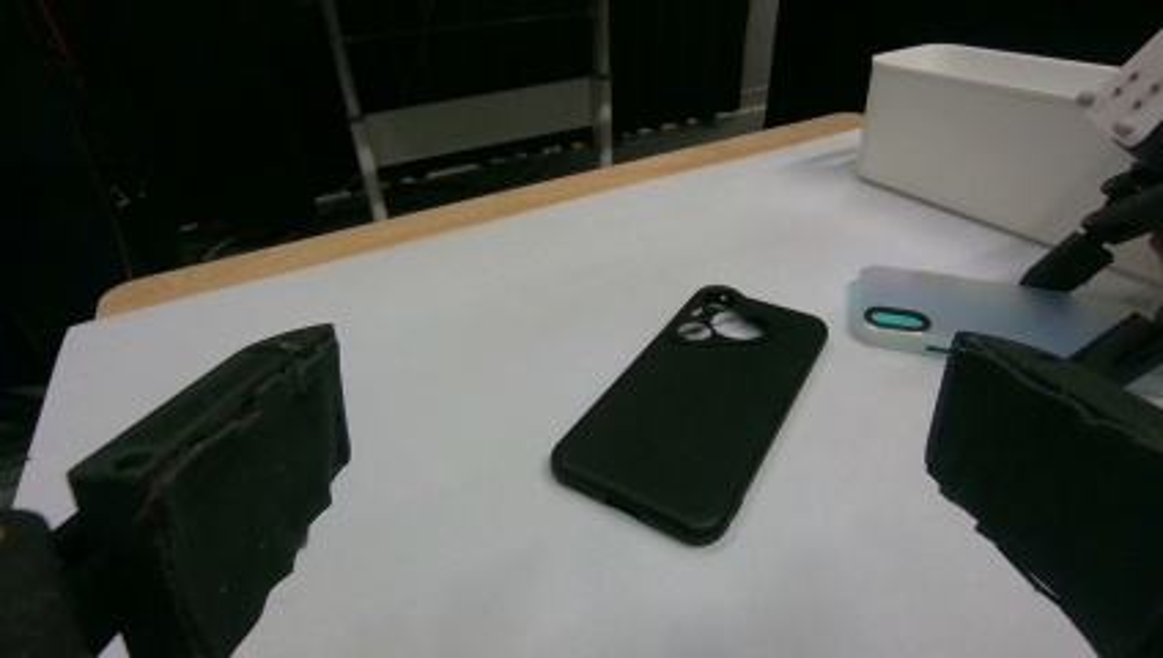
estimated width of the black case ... 0.07 meters
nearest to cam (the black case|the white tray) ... the black case
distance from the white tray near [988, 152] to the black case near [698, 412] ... 0.31 meters
